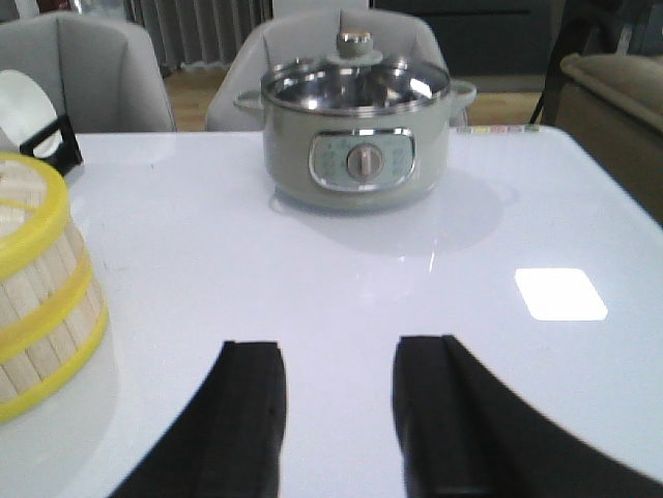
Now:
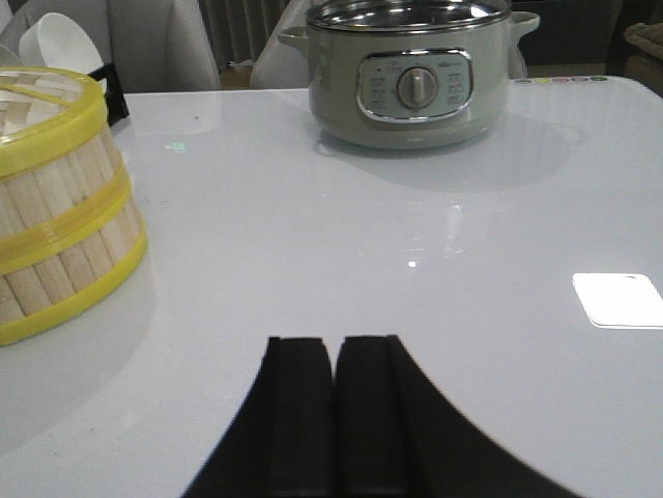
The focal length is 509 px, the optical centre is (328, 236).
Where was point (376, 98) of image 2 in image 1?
[327, 169]
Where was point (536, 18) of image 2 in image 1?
[473, 90]
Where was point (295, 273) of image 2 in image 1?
hidden
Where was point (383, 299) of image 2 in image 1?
[333, 381]
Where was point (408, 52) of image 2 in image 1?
[357, 132]
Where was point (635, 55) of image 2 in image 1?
[569, 83]
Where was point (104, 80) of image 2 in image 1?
[57, 132]
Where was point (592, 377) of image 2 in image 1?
hidden
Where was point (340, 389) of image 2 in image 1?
on the gripper
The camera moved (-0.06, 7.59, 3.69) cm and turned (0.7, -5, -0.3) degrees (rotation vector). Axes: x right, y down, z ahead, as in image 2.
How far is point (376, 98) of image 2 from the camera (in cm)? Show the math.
In image 1: (327, 169)
Lens distortion: small
Without the rotation = (327, 169) rotated by (-0.7, 5, 0.3) degrees = (372, 175)
Disparity in y = 175 − 98 = 77 px
Pixels from centre = 175 − 236 = -61 px
Depth = (focal length × move down − pixels from centre × move ahead) / disparity = (509 × 7.59 − (-61) × 3.69) / 77 = (3863.31 − (-225.09)) / 77 = 4088.4 / 77 = 53.1 cm
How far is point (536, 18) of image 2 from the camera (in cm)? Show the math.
In image 1: (473, 90)
Lens distortion: small
Without the rotation = (473, 90) rotated by (-0.7, 5, 0.3) degrees = (523, 93)
Disparity in y = 93 − 18 = 75 px
Pixels from centre = 93 − 236 = -143 px
Depth = (focal length × move down − pixels from centre × move ahead) / disparity = (509 × 7.59 − (-143) × 3.69) / 75 = (3863.31 − (-527.67)) / 75 = 4390.98 / 75 = 58.5 cm
